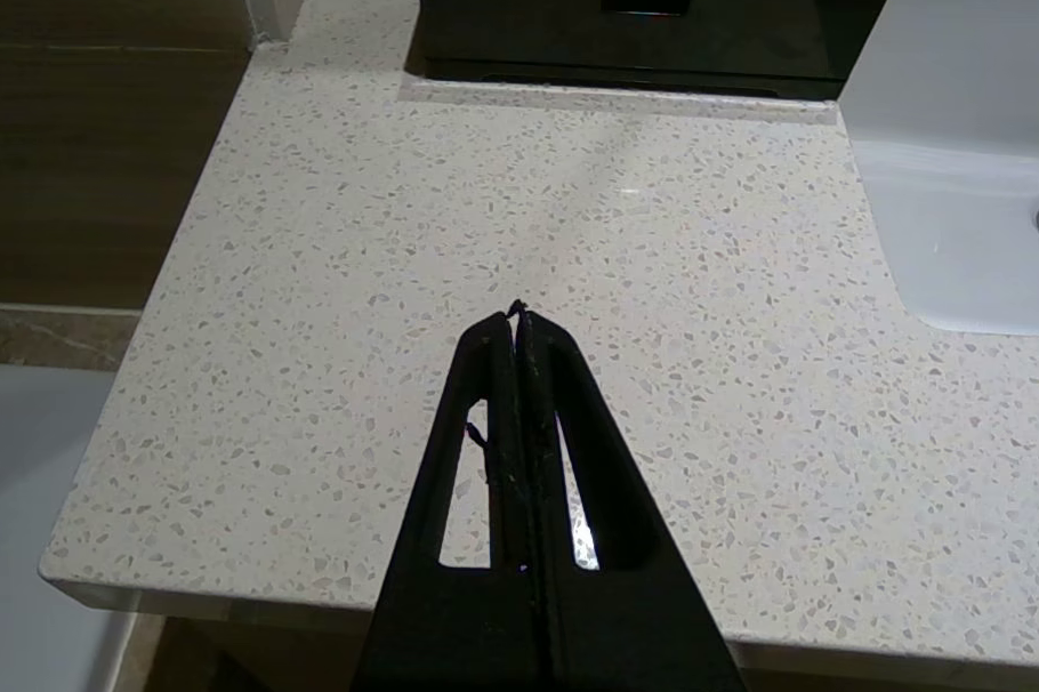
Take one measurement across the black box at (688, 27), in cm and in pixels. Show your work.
Real size ≈ 21.7 cm
Endpoints: (418, 27), (871, 27)
Size in pixels = 871 - 418 = 453 px
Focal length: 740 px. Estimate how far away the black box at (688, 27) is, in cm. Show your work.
Distance from the camera = focal length * real size / size in pixels = 740 * 21.7 / 453 = 35.4 cm
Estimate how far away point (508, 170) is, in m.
0.358
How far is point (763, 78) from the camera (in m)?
0.374
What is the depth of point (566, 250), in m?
0.328
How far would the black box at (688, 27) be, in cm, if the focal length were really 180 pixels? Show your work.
Distance from the camera = focal length * real size / size in pixels = 180 * 21.7 / 453 = 8.6 cm
